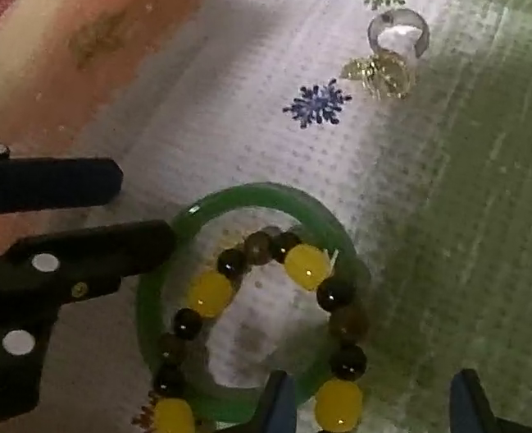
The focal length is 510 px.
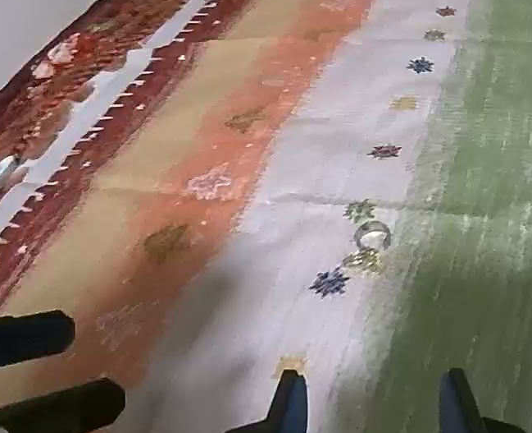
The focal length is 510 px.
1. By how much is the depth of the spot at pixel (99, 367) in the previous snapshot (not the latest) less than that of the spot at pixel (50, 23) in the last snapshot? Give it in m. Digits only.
0.701
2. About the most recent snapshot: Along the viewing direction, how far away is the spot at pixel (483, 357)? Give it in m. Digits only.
0.230
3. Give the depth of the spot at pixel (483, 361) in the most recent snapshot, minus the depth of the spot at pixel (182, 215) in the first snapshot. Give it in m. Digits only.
0.052
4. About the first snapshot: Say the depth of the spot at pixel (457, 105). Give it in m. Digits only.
0.154
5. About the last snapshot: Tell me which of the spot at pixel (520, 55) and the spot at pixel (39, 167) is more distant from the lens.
spot at pixel (39, 167)
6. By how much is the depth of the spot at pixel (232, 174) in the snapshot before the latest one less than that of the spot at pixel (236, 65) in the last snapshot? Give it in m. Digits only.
0.351
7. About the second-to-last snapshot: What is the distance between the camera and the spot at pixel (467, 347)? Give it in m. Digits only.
0.127
